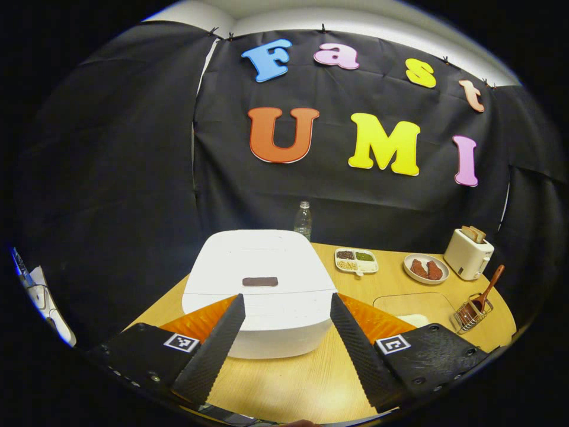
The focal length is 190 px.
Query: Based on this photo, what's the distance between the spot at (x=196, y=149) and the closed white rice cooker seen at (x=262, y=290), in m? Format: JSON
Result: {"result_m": 0.889}
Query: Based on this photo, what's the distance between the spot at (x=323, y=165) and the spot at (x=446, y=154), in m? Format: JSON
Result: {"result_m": 0.617}
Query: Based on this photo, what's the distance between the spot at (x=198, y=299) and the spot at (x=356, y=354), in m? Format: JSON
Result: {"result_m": 0.214}
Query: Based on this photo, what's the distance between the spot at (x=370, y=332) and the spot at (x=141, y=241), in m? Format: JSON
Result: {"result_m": 0.900}
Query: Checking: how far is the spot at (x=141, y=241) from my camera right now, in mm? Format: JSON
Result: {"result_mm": 656}
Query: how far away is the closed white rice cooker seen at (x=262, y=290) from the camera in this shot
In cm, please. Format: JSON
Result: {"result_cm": 24.2}
